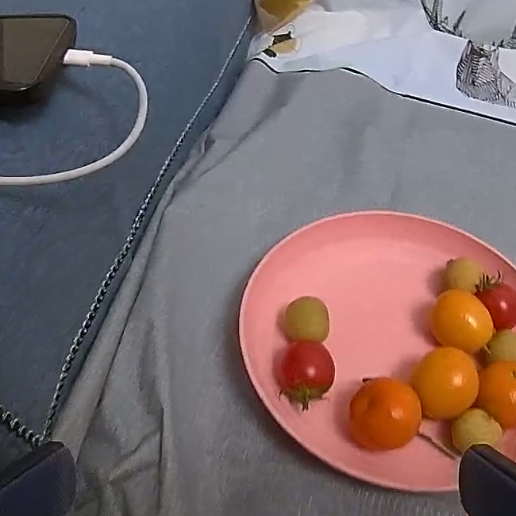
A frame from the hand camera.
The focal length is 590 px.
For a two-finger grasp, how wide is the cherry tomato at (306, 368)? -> about 3.2 centimeters
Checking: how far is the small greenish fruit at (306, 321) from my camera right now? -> about 33.7 centimeters
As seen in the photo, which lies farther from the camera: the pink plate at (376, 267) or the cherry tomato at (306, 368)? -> the pink plate
